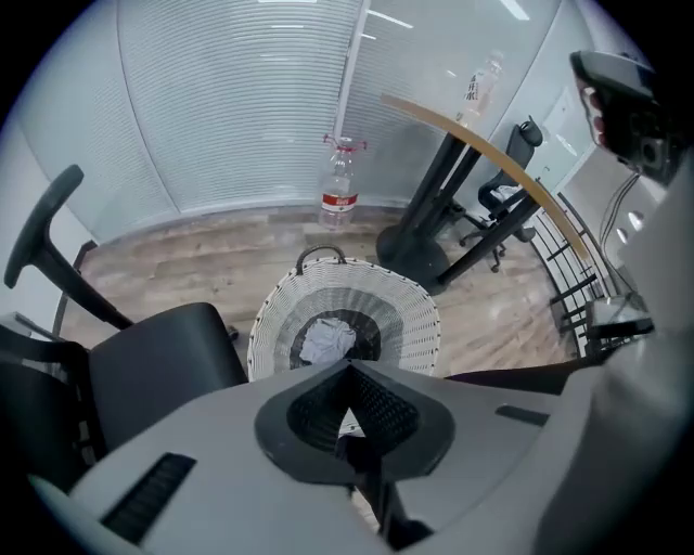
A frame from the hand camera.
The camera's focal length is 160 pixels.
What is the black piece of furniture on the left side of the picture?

An office chair

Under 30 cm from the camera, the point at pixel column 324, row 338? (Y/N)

N.

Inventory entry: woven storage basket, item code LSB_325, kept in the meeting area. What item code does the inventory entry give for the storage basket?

LSB_325

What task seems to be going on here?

A gripper seems to be dropping a bottle into a basket or picking something up from it.

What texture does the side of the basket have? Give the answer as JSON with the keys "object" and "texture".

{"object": "basket", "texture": "woven"}

